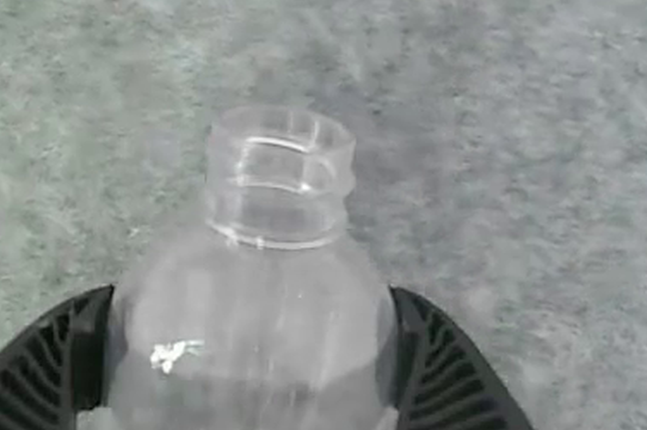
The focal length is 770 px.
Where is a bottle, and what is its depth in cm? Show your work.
Position in the image: (245, 427)
Edges: (107, 346), (393, 372)
Size in pixels = sqrt((393 - 107)^2 + (372 - 346)^2) = 287 px
Real size ≈ 4.8 cm
Distance = focal length * real size / size in pixels = 770 * 4.8 / 287 = 12.9 cm
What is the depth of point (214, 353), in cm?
12.7
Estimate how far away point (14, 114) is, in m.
0.230
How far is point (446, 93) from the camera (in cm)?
23.1
